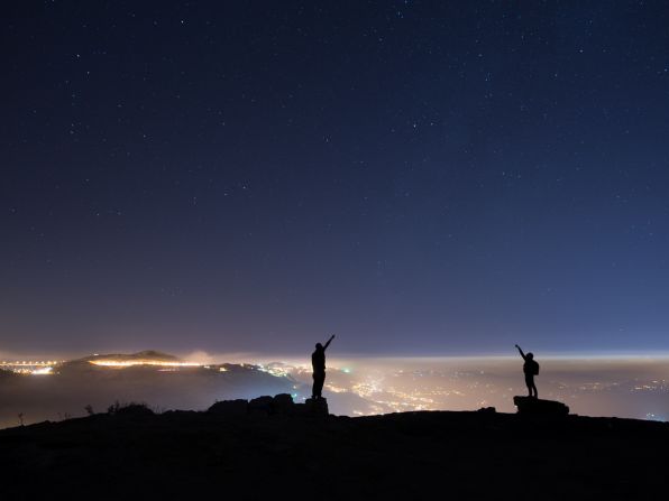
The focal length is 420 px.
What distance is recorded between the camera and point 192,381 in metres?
78.1

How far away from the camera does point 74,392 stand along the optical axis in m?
57.8

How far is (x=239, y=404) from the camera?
13844 mm

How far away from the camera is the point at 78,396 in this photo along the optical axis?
2231 inches

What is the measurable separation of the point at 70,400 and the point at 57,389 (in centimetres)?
576

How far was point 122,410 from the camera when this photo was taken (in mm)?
12310

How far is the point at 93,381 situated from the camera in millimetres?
65605

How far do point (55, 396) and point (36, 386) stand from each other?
586 centimetres

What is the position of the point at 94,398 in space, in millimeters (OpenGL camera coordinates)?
(-32748, -20318, -58115)

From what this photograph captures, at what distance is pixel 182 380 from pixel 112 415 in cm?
7105

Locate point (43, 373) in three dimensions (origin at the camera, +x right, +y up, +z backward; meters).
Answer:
(-46.52, -19.80, -68.03)

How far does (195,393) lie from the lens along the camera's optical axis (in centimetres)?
7181

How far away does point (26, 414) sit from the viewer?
150 feet

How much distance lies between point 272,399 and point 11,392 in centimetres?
5448

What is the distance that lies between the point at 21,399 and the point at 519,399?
57.4 meters

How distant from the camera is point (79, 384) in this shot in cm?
6217

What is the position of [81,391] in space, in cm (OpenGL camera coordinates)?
(-3519, -1973, -5914)
